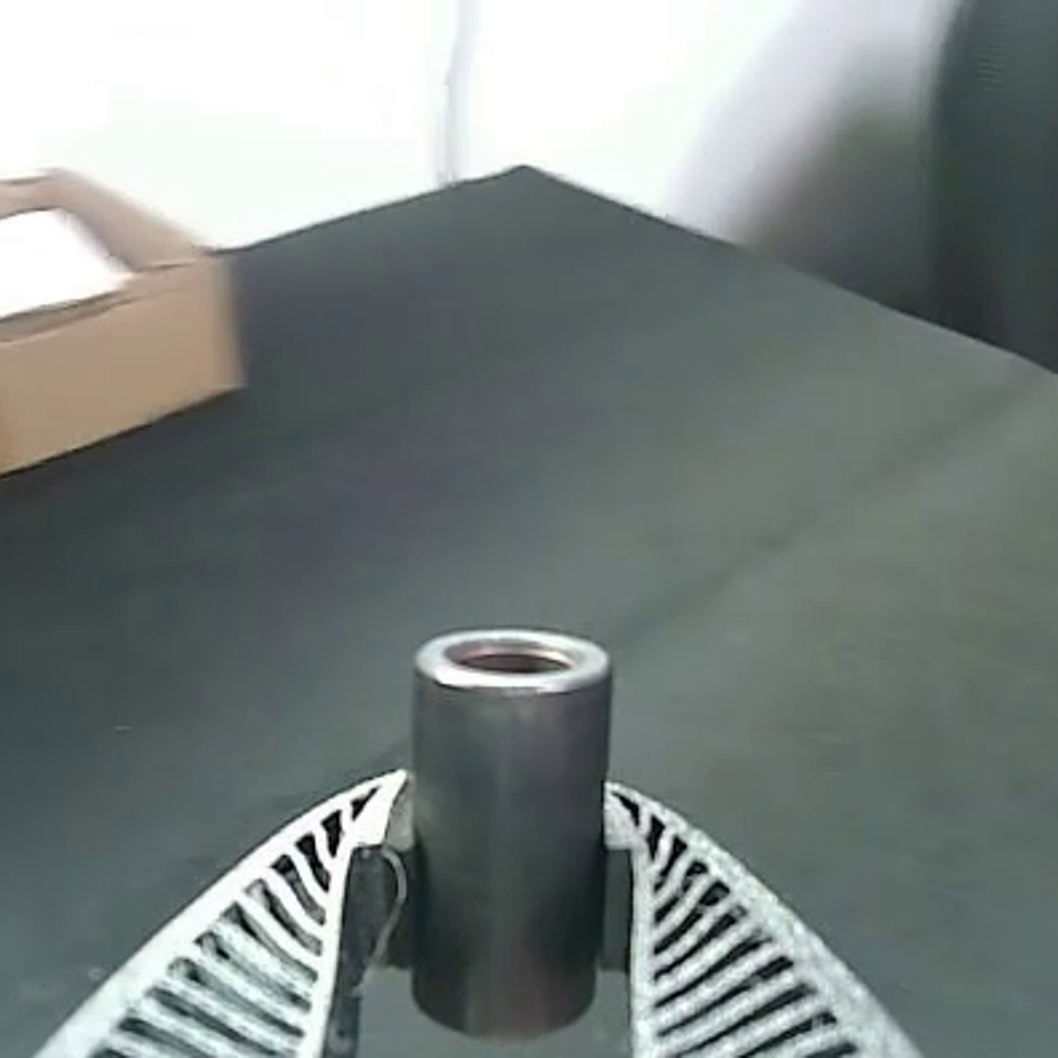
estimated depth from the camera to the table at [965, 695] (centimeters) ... 31.7
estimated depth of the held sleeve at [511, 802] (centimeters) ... 11.8
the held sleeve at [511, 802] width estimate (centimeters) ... 1.9
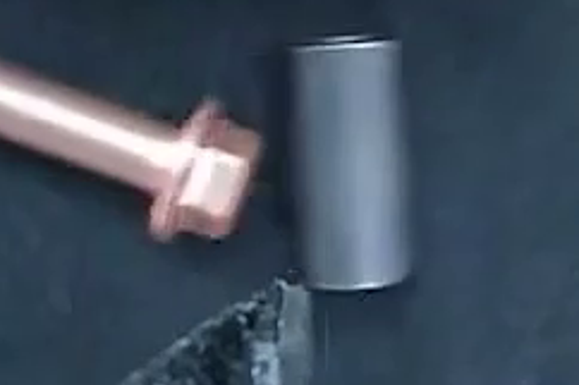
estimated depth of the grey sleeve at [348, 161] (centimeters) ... 15.2
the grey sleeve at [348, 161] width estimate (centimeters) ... 1.7
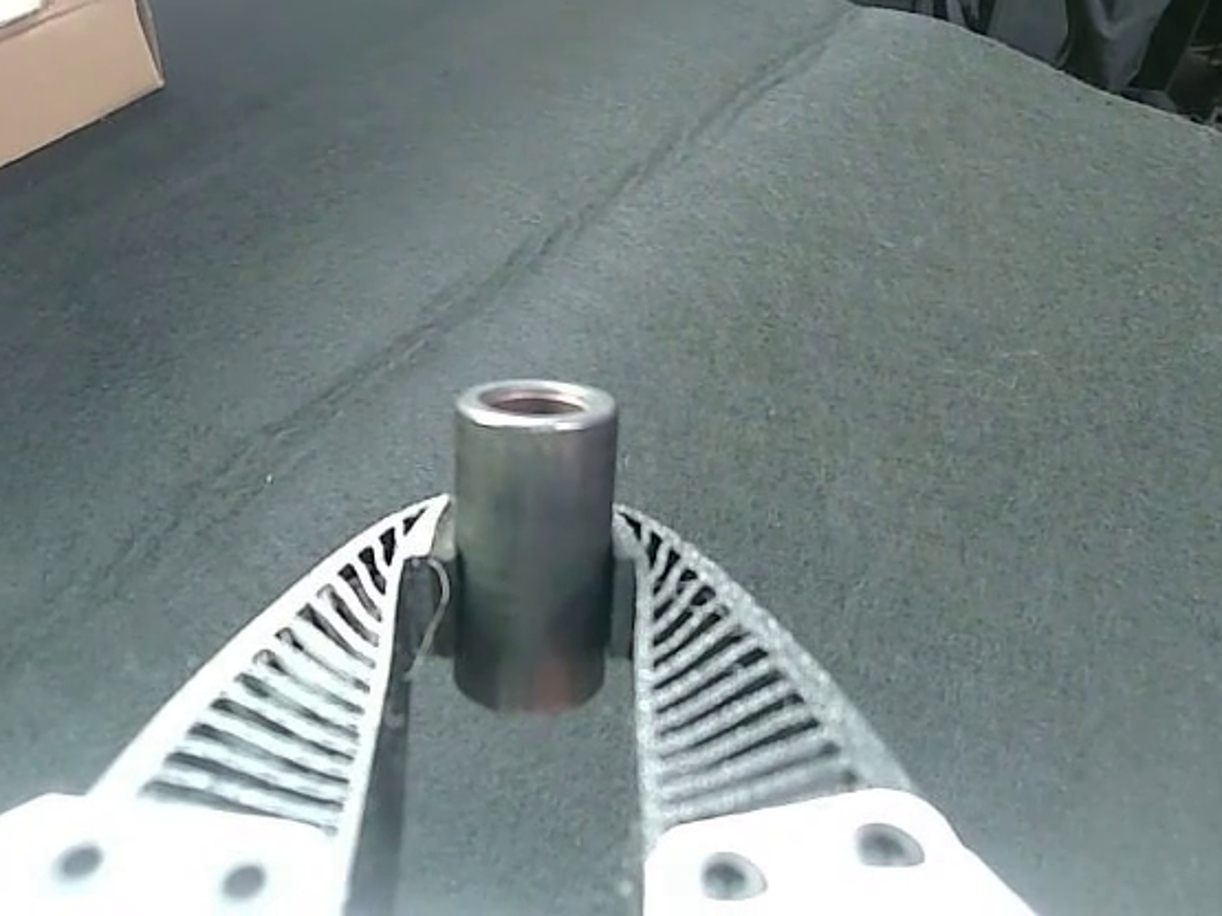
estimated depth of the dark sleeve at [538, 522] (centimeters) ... 11.7
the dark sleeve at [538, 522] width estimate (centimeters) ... 2.0
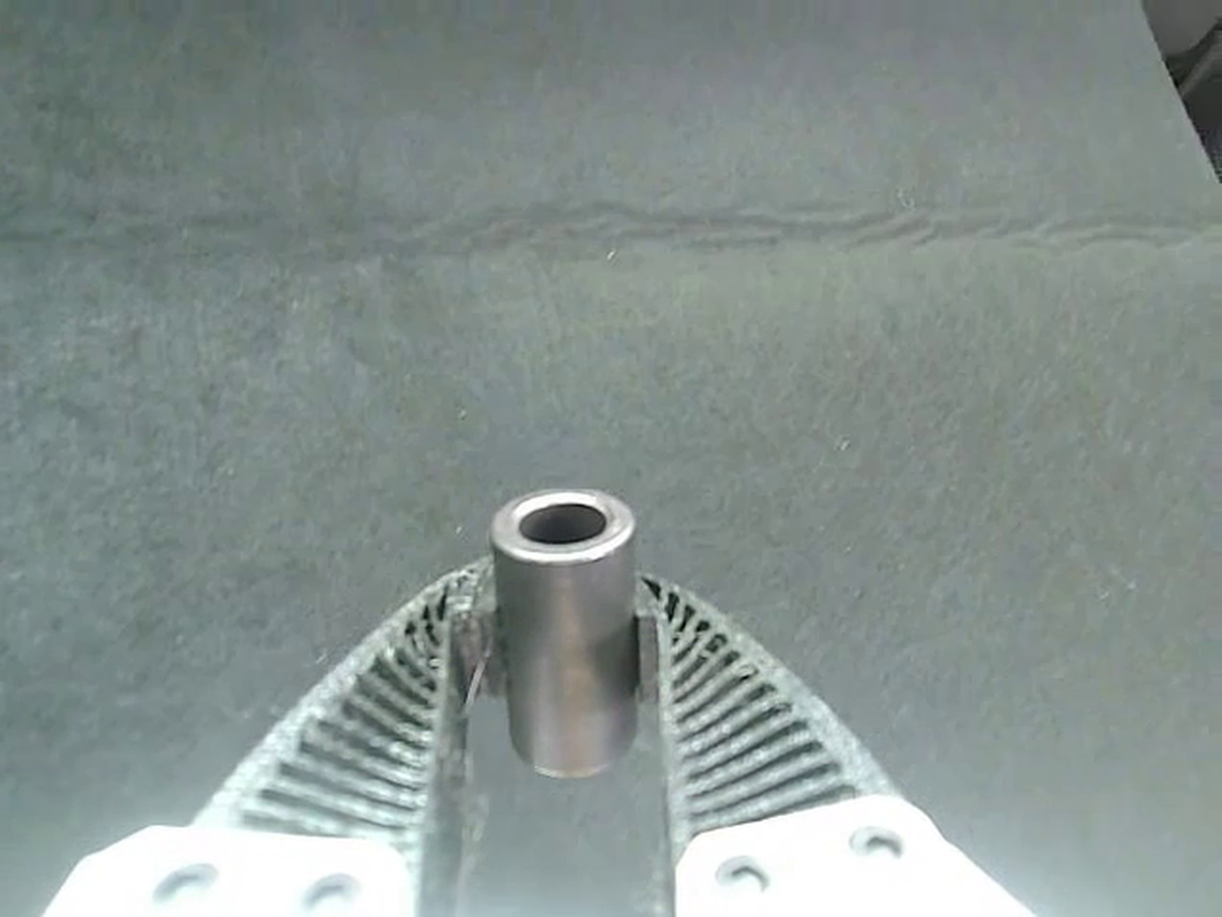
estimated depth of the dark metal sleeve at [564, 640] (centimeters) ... 11.3
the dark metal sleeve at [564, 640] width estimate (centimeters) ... 2.0
